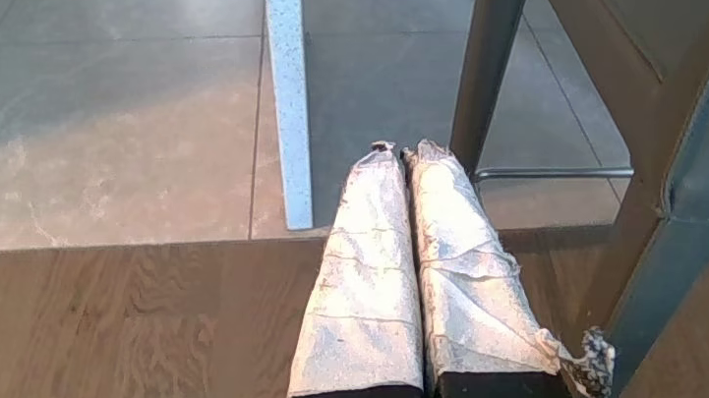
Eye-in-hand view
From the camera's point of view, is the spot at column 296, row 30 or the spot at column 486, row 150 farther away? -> The spot at column 486, row 150
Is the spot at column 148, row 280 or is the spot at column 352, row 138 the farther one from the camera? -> The spot at column 352, row 138
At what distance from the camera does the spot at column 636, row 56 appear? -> 348 millimeters
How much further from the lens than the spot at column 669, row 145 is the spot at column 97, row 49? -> 1116 millimeters
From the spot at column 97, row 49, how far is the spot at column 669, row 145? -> 1363 millimeters
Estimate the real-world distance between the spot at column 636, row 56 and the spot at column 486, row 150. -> 847 millimeters
